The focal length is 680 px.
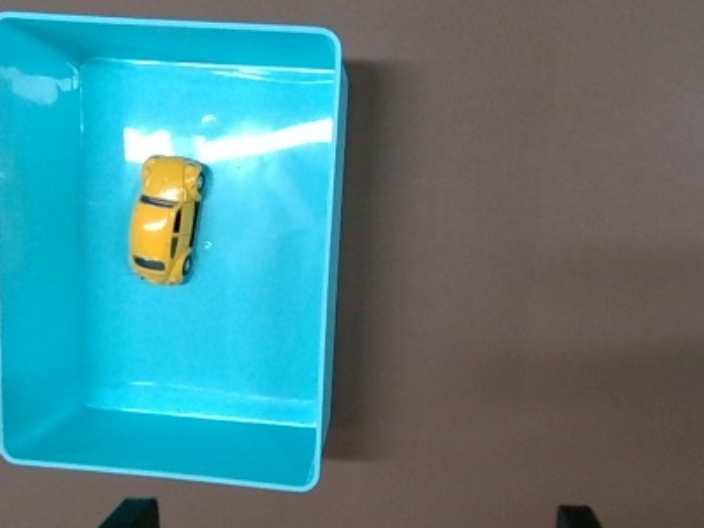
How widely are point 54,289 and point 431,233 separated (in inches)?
12.10

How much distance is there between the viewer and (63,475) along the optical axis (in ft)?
2.029

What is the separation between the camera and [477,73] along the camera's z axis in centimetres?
53.0

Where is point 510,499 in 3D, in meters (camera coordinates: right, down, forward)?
(0.137, 0.204, 0.566)

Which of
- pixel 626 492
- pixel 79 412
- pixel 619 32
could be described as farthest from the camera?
pixel 79 412

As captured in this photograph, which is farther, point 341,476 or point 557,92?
point 341,476

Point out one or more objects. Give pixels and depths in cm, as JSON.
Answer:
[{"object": "turquoise bin", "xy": [331, 237], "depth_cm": 47.4}, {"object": "yellow beetle car", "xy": [166, 221], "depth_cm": 54.0}]

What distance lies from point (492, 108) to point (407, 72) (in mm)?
73

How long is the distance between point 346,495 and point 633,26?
1.485 ft

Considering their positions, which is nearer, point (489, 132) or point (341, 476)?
point (489, 132)

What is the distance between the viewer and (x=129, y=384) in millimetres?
601

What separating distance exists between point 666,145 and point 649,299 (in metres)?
0.124

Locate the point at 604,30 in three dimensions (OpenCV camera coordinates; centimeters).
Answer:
(19.6, -18.1, 51.4)

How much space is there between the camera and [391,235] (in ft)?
1.817

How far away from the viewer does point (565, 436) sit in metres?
0.554

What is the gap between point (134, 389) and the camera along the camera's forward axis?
0.601 metres

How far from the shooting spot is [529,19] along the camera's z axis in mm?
520

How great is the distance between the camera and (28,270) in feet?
1.731
